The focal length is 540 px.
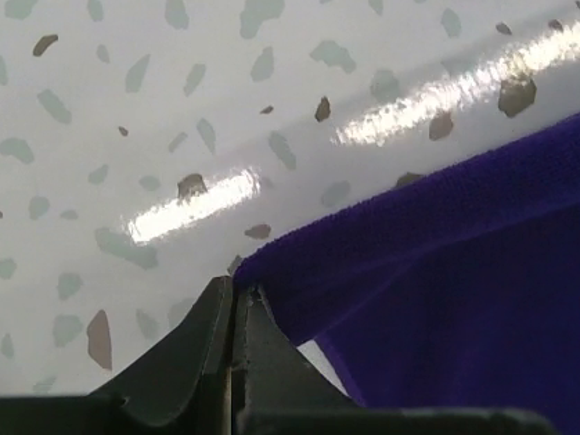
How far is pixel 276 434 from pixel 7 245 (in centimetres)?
25.0

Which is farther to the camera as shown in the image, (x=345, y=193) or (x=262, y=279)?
(x=345, y=193)

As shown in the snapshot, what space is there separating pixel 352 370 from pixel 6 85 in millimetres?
199

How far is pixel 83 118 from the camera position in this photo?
9.29 inches

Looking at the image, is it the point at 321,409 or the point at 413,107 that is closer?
the point at 321,409

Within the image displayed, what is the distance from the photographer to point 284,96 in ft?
0.74

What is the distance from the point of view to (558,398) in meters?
0.22

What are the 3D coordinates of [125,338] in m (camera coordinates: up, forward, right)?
(-0.055, 0.243, -0.075)

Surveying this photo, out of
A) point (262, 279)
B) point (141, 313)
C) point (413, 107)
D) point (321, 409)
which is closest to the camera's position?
point (321, 409)

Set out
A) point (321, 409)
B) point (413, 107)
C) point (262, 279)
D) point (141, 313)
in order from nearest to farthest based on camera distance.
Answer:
point (321, 409) → point (262, 279) → point (413, 107) → point (141, 313)

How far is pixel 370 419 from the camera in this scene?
0.03m

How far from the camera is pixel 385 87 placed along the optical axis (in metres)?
0.22

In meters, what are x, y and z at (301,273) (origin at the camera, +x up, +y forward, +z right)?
(-0.016, 0.153, 0.003)

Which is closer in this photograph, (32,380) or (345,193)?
(345,193)

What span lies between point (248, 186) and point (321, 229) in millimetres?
84

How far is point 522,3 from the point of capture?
21.3cm

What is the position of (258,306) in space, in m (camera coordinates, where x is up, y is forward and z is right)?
(-0.020, 0.119, -0.007)

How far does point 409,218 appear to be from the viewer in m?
0.16

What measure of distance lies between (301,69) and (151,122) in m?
0.07

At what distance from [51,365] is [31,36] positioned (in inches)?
5.95

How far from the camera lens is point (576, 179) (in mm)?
161

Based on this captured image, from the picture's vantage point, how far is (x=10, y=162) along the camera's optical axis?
0.793ft

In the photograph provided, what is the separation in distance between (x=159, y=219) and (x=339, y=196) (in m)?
0.08
